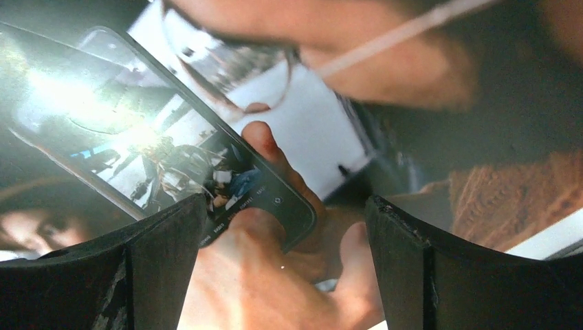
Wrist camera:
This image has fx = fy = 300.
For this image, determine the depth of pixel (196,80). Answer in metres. 0.135 metres
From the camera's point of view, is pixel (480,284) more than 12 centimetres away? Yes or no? No
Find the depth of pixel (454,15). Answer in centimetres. 12.7 centimetres
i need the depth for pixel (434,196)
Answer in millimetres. 152 millimetres
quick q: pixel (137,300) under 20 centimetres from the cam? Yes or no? Yes
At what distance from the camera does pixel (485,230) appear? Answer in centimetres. 15.8 centimetres
